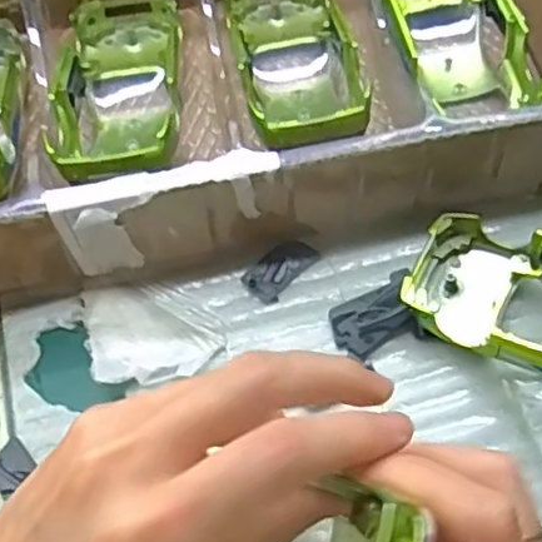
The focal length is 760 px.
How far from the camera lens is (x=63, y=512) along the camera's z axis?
0.181m

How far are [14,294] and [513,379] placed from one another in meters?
0.219

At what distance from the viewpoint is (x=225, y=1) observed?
1.324 ft

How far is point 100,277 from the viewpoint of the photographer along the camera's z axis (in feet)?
1.110

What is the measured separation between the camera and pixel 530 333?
31.6 cm

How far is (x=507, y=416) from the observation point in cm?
29.7

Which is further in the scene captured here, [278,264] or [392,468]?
[278,264]

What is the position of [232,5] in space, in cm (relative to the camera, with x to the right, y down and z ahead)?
(-1.9, -13.5, 40.5)

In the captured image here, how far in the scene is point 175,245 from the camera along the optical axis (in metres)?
0.325

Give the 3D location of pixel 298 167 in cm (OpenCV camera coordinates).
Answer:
(1.1, -4.0, 30.6)

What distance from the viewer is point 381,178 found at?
12.60 inches

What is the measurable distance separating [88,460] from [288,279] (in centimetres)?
16.6

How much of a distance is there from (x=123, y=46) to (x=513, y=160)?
0.208 metres

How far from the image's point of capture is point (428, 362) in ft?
1.017

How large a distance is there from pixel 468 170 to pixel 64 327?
18.5 cm

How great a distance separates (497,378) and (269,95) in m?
0.172

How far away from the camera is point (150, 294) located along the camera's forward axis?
0.336 m

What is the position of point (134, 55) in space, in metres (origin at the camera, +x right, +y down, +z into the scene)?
(-0.068, -0.108, 0.402)

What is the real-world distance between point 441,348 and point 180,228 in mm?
119
